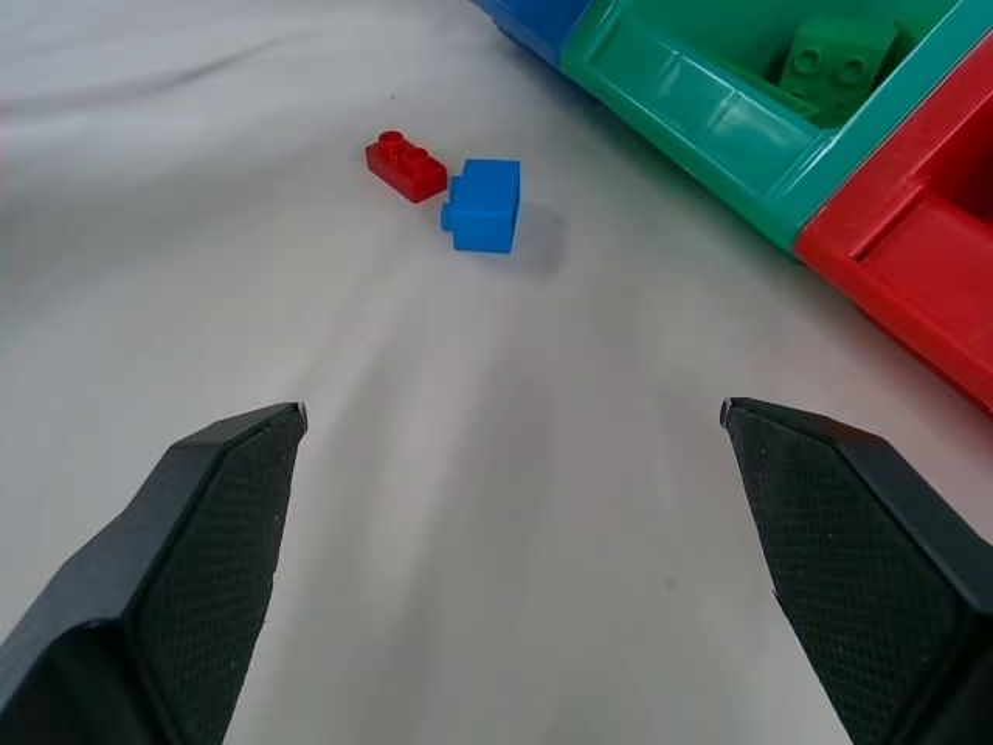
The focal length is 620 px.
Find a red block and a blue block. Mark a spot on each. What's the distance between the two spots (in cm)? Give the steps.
Red block: at (394, 159), depth ~ 23.2 cm
Blue block: at (481, 208), depth ~ 19.9 cm
Difference across the image ~ 4.3 cm
Depth difference = 23.2 - 19.9 = 3.3 cm
Straight-line distance = sqrt(difference across the image**2 + depth difference**2) = sqrt(4.3**2 + 3.3**2) = 5.4 cm
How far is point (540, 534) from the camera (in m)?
0.145
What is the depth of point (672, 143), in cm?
19.8
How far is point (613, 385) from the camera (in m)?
0.172
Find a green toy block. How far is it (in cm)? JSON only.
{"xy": [835, 61], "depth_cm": 23.2}
